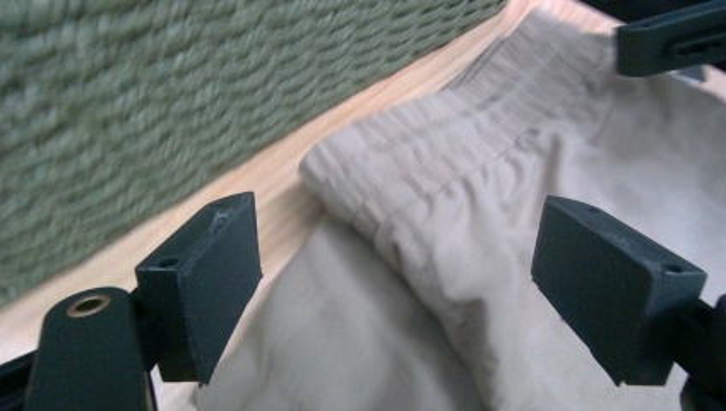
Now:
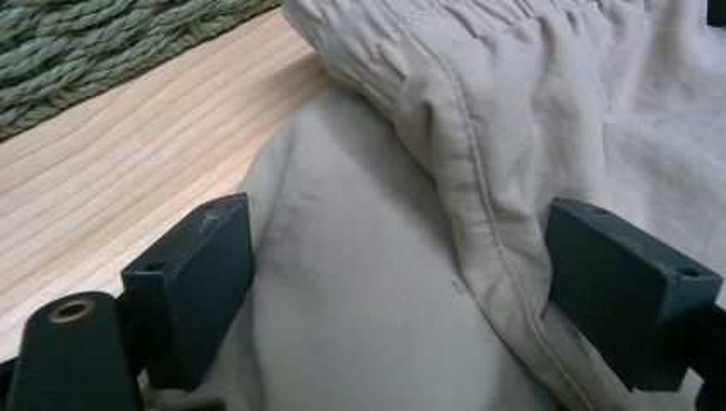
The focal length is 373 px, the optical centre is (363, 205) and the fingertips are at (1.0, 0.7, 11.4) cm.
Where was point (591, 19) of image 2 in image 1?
[499, 171]
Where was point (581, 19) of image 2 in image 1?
[491, 174]
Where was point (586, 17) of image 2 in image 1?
[495, 171]
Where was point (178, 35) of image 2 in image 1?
[214, 169]
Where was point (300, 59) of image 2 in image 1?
[300, 184]
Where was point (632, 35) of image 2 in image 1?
[528, 178]
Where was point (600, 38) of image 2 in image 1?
[505, 184]
